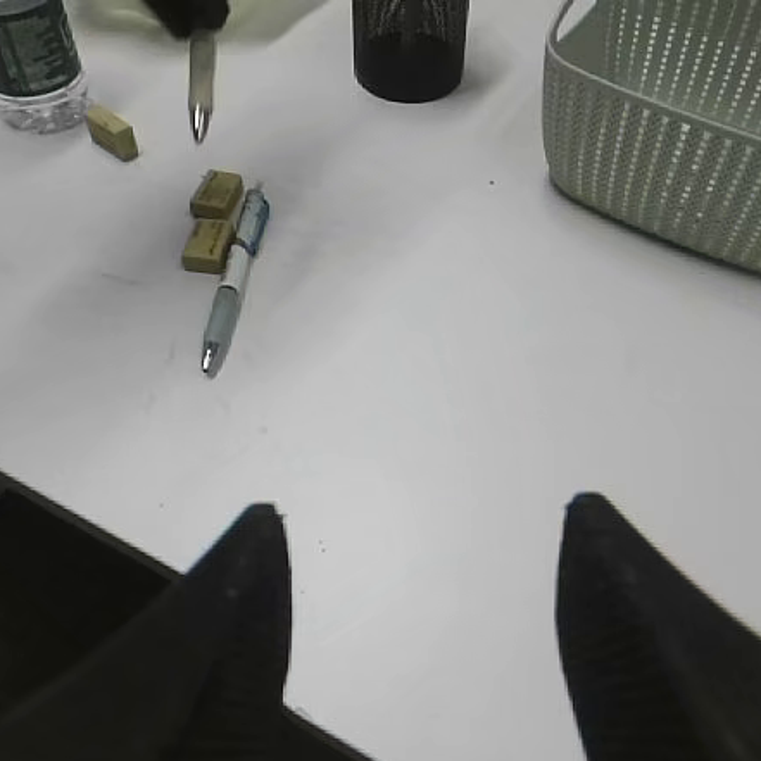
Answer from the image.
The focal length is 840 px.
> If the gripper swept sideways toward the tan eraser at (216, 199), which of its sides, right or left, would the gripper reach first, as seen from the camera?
Right
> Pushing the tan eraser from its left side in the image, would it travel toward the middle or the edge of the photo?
The middle
